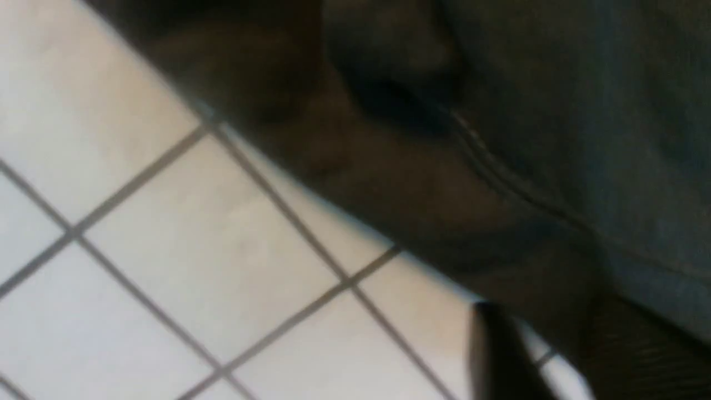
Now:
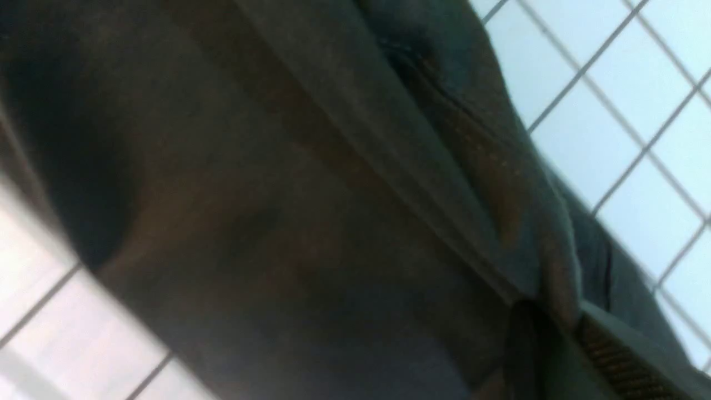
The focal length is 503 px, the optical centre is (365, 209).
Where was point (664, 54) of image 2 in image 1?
out of view
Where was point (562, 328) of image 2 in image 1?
on the gripper
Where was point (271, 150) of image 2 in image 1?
out of view
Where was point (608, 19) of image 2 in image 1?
out of view
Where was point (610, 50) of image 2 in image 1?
out of view
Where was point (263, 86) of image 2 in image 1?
out of view
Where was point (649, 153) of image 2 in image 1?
out of view
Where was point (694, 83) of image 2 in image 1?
out of view
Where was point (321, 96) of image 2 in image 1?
out of view
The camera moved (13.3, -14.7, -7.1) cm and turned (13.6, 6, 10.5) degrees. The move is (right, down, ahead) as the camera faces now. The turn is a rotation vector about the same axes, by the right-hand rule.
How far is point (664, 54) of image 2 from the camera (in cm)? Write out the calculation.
Same point in image 1: out of view, so can't triangulate
Estimated depth: about 23.3 cm
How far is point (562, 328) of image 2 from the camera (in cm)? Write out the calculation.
Same point in image 1: it moves with the camera, so can't triangulate
Estimated depth: about 9.6 cm
